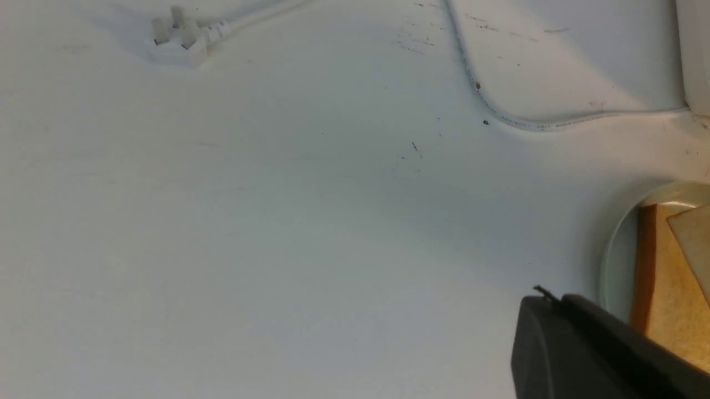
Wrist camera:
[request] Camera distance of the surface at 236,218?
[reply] 31.3 cm
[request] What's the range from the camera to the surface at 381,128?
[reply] 35.6 cm
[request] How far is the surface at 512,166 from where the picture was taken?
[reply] 36.8 cm
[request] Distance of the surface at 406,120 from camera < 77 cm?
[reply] yes
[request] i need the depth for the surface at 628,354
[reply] 9.2 cm
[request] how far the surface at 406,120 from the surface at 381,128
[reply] 2.1 cm
